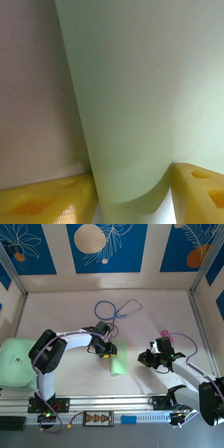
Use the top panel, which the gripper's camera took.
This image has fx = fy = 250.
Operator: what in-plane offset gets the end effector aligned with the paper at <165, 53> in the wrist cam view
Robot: 0.011 m right / 0.048 m up
